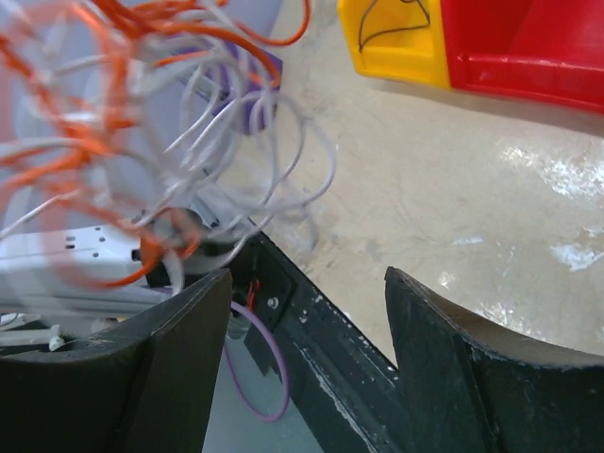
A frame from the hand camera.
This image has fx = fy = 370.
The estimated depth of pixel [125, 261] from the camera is 380mm.
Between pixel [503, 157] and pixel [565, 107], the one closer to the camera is pixel [565, 107].
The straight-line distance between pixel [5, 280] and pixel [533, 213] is 468mm.
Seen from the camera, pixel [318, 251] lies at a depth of 410mm.
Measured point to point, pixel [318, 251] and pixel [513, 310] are 211mm apart.
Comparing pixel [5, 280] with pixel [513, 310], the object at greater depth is pixel [5, 280].
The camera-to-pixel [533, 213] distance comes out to 244mm.
